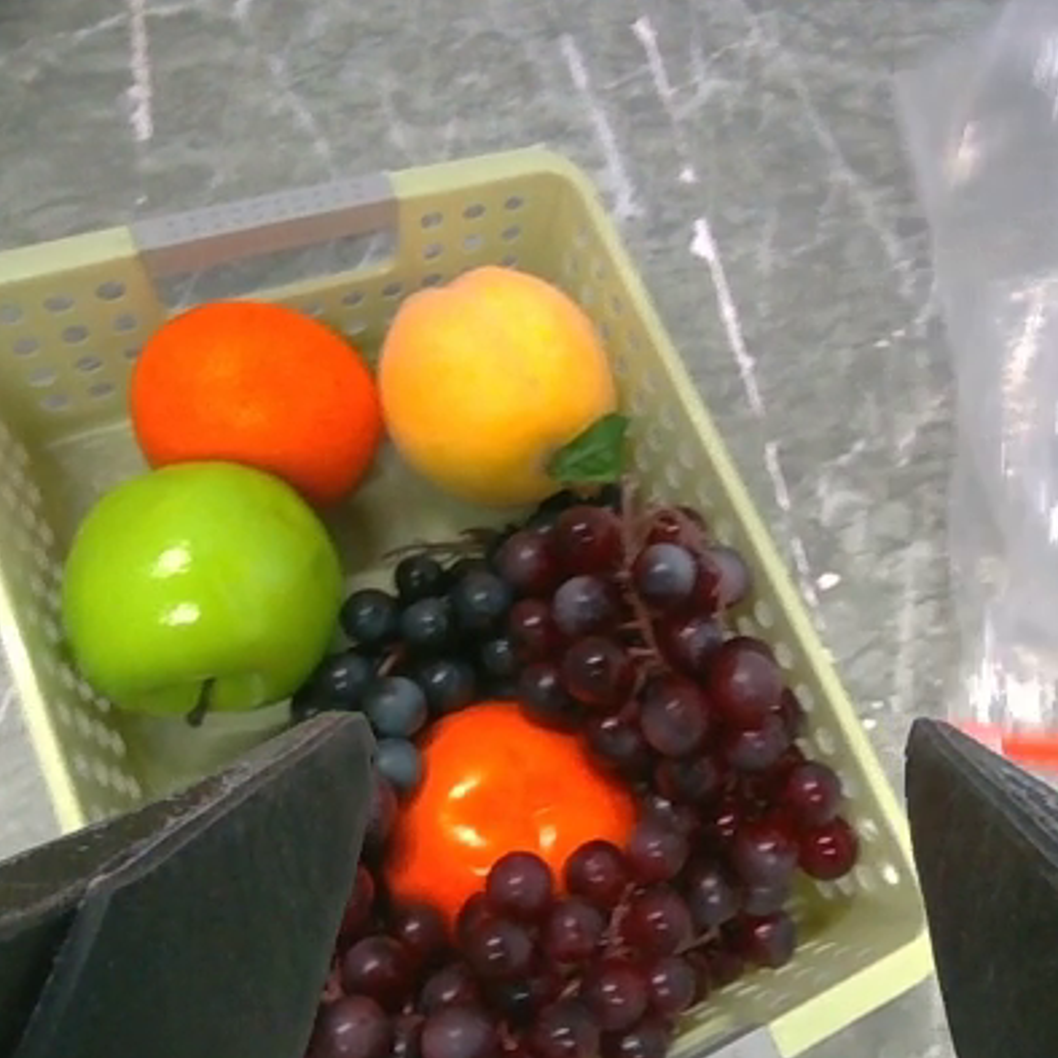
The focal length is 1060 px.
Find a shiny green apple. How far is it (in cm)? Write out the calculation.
Position in the image: (205, 578)
Edges: (202, 463), (202, 707)
Size in the image = 707 - 463 = 244 px
True size: about 7.1 cm
Depth = focal length * true size / size in the image = 1060 * 7.1 / 244 = 30.8 cm
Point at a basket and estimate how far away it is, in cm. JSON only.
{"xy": [20, 337], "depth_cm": 31.5}
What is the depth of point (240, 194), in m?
0.417
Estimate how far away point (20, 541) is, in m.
0.303
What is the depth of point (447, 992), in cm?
26.7
